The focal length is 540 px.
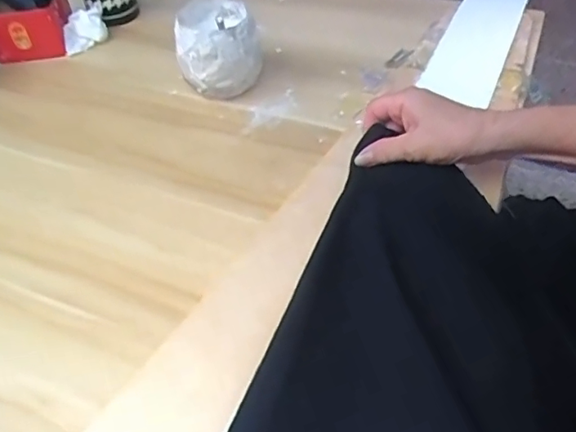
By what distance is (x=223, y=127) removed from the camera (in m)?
0.57

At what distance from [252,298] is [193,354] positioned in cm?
5.9

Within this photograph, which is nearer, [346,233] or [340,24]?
[346,233]

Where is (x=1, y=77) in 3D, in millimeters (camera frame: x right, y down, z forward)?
(-344, -167, 654)

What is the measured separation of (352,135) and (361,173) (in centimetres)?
7.4

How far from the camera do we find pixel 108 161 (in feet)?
1.75

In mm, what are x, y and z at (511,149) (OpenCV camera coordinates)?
(173, -51, 418)

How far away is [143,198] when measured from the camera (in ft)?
1.64

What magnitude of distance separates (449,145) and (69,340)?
1.066 feet

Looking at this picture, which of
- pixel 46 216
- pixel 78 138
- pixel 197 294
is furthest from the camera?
pixel 78 138

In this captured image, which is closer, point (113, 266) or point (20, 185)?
point (113, 266)

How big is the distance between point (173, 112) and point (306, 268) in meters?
0.28

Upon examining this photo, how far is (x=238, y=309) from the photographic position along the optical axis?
0.40 meters

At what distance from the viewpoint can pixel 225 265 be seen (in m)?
0.43

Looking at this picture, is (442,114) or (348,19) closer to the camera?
(442,114)

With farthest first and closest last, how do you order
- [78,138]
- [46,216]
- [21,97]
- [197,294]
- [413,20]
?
1. [413,20]
2. [21,97]
3. [78,138]
4. [46,216]
5. [197,294]

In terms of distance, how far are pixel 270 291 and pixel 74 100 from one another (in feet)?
1.16

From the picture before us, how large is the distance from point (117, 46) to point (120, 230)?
326 millimetres

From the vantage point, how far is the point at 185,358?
37.5cm

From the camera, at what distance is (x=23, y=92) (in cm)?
63.3

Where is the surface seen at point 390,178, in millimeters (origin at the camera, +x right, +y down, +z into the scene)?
(86, -32, 456)

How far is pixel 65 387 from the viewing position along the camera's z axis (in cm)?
37.2

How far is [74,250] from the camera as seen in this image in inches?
18.15
